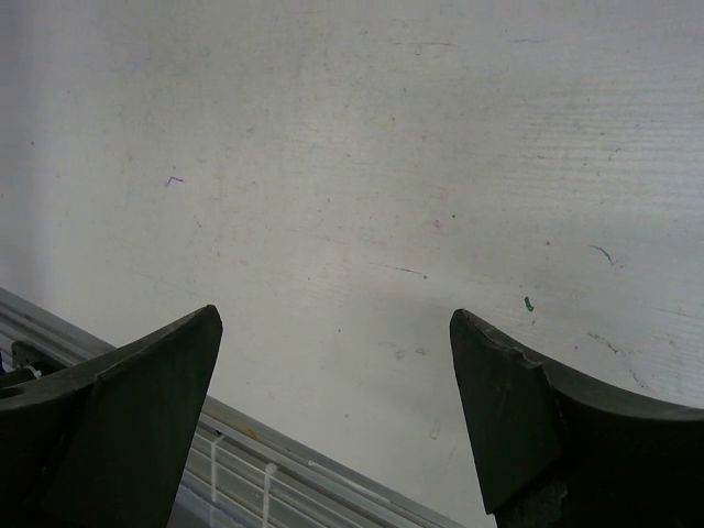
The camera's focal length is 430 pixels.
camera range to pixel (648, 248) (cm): 20.4
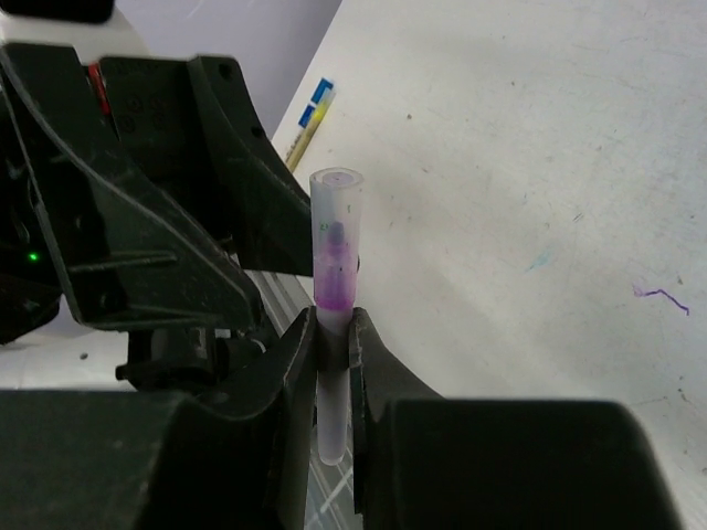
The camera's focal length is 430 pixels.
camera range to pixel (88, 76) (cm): 15.7
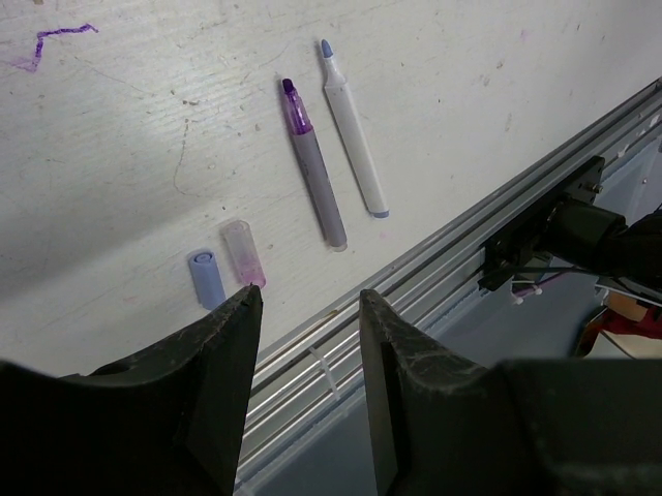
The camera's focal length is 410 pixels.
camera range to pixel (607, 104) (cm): 41.3
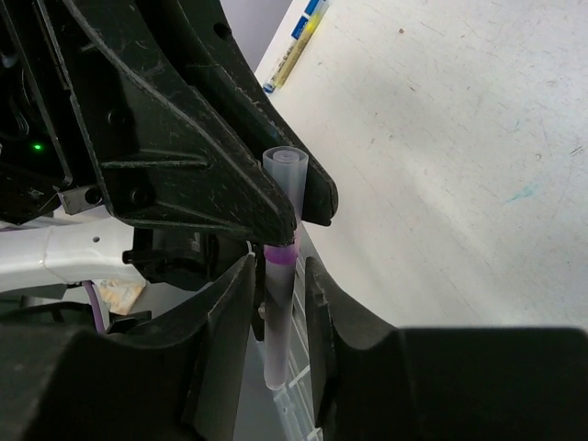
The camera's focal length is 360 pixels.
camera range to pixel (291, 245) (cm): 11.8
